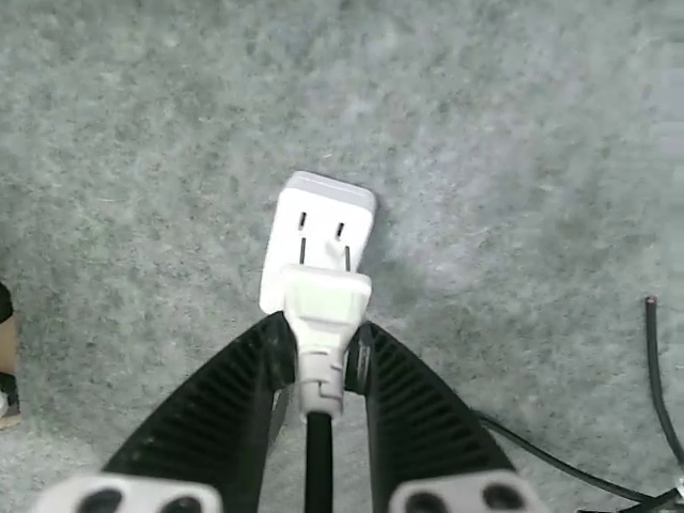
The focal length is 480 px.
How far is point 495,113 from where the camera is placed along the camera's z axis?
14.7cm

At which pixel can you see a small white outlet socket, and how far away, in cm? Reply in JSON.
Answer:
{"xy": [321, 230], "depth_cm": 15.0}

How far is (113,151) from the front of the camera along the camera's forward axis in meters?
0.164

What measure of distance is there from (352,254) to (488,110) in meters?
0.061

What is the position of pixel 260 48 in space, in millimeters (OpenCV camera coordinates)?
(-27, -62, 145)

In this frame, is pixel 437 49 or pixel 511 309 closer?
pixel 437 49

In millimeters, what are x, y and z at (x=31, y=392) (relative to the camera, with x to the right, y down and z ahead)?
(-145, 62, 218)

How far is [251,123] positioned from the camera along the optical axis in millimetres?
156

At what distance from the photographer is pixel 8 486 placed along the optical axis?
0.848ft

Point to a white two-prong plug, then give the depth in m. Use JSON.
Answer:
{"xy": [321, 305], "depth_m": 0.124}

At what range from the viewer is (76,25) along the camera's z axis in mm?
146

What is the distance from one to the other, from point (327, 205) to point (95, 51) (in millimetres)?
86

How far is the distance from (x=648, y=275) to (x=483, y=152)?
2.93 inches

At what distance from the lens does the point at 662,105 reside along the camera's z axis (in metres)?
0.141

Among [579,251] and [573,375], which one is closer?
[579,251]

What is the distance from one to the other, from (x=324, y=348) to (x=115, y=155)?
103mm

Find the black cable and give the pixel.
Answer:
[317,460]

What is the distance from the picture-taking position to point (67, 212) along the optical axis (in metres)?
0.177

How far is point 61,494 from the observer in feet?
0.229
